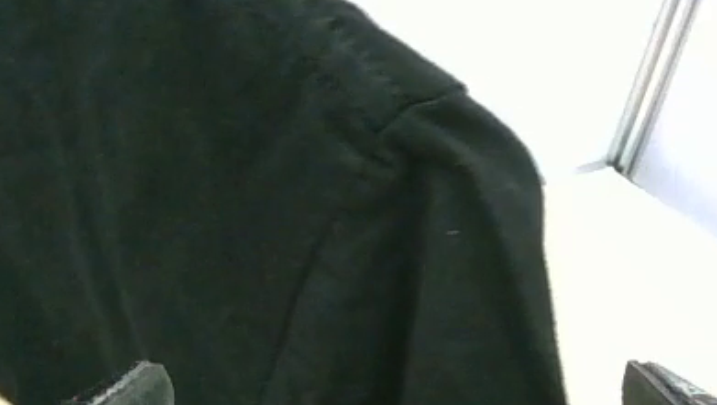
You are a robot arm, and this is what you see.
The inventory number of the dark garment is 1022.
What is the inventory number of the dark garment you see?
The inventory number of the dark garment is 1022.

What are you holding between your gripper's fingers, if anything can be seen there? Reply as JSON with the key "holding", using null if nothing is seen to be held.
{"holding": null}

Give me the range from the camera to the hanging black shirt near (x=154, y=211).
Approximately 0.167 meters.

Which object, pixel (x=184, y=389) or pixel (x=180, y=81), has more distance to the camera?
Pixel (x=184, y=389).

From where this photo was taken, how far away is pixel (x=529, y=264)?
Approximately 0.133 meters.

Please report the distance between the lens and pixel (x=235, y=332).
Approximately 0.166 meters.

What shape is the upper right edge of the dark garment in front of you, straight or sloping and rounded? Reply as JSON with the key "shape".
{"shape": "sloping and rounded"}

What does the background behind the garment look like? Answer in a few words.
Bright and white

